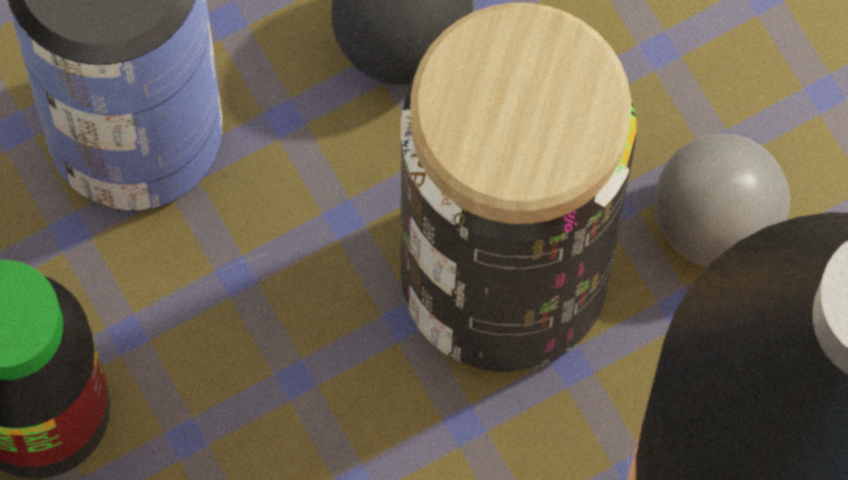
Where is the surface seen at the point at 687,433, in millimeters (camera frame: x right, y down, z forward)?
(60, 44, 819)

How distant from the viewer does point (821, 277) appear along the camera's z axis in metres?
0.785

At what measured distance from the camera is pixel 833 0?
3.638 ft

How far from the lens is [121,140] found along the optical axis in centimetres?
102.1

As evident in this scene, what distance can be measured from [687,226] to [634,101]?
0.198 feet

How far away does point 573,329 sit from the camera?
1047 mm

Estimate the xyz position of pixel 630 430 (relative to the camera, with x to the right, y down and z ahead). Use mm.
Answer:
(61, 56, 1067)

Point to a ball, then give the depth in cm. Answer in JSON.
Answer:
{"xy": [718, 195], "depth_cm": 104.8}

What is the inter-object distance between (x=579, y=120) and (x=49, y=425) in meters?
0.183

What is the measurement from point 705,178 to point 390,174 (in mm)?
100

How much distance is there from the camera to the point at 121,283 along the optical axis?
1.080 meters

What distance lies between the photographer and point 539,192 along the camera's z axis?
92.7 centimetres

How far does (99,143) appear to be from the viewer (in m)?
1.025

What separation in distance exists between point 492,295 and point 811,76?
16.0 cm

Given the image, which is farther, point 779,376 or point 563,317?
point 563,317

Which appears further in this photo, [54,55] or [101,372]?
[101,372]

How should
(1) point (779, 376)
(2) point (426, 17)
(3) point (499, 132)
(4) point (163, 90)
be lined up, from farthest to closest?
(2) point (426, 17) → (4) point (163, 90) → (3) point (499, 132) → (1) point (779, 376)

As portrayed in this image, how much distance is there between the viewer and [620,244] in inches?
42.70
